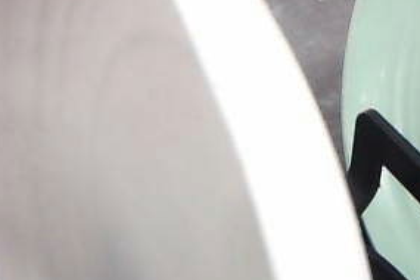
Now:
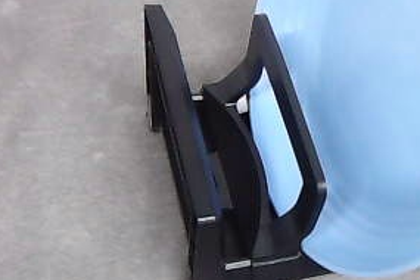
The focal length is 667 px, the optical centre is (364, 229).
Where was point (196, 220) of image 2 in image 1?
out of view
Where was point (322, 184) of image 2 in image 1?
out of view
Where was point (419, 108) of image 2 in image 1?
out of view
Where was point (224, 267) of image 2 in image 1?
out of view
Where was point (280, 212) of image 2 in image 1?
out of view
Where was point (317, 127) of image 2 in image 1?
out of view
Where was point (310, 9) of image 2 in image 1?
out of view
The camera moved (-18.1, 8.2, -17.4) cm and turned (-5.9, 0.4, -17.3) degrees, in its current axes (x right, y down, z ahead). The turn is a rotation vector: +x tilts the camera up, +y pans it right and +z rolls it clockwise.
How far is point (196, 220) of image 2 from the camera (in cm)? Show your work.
Same point in image 1: out of view, so can't triangulate
Depth by eye ≈ 26.4 cm
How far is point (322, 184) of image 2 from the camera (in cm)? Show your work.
Same point in image 1: out of view, so can't triangulate
Depth by eye ≈ 28.9 cm
